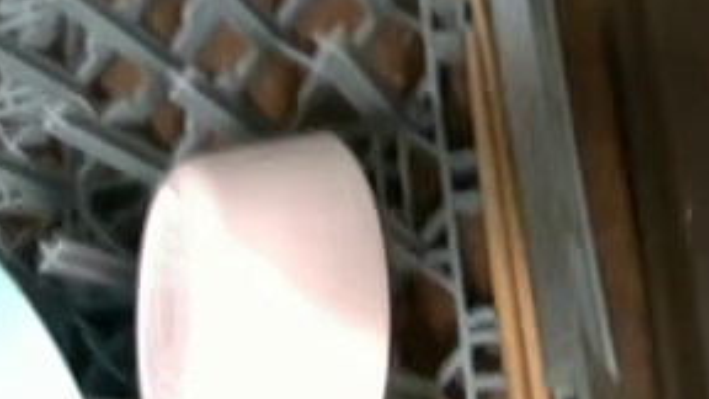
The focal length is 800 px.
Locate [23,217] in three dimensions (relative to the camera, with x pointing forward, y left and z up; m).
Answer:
(0.369, 0.159, -0.009)

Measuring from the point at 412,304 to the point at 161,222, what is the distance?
10.5cm

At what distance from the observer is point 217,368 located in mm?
208

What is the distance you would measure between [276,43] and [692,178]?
16.8 cm

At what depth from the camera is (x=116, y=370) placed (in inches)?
12.91

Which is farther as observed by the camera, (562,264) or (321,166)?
(321,166)

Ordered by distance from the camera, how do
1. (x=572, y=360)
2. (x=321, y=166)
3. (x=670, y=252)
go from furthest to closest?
(x=670, y=252) > (x=321, y=166) > (x=572, y=360)

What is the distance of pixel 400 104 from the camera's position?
0.313 meters

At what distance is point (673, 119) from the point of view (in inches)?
11.71

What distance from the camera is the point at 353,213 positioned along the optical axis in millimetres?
215

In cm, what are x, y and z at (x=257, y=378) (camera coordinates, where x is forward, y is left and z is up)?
(20.8, 2.6, -4.7)

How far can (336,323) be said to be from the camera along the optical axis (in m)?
0.206

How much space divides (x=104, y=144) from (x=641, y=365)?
213 mm

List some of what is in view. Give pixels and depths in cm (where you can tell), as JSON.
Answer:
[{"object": "white bowl", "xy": [259, 318], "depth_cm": 20.6}, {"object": "chopsticks", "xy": [518, 269]}]

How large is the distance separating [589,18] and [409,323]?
13.3 centimetres

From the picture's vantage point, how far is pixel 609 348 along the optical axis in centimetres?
26.0

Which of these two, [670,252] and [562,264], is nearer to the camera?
[562,264]

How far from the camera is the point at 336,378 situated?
0.207 metres
